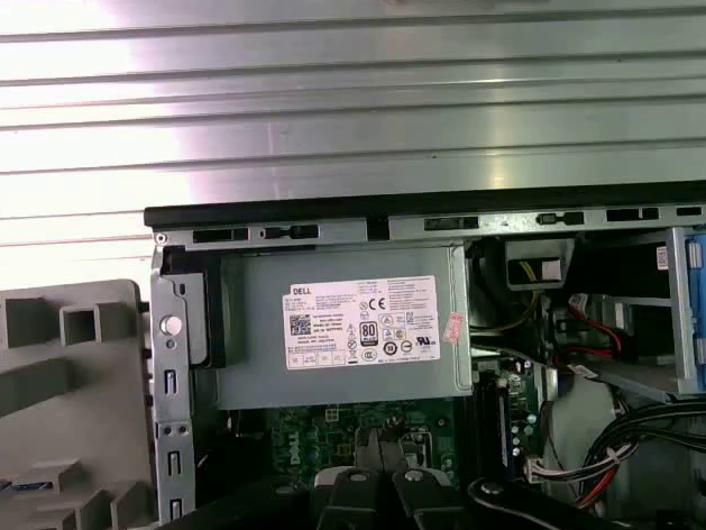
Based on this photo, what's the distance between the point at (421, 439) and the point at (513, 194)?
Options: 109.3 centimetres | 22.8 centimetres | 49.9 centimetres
22.8 centimetres

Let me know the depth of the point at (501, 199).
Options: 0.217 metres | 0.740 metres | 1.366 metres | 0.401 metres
0.217 metres

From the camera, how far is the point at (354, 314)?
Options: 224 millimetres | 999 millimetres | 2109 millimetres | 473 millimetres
224 millimetres

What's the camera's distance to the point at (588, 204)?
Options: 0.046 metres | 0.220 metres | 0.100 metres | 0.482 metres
0.220 metres

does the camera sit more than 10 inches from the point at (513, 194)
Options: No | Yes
No

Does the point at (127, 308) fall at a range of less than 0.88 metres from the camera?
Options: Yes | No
Yes

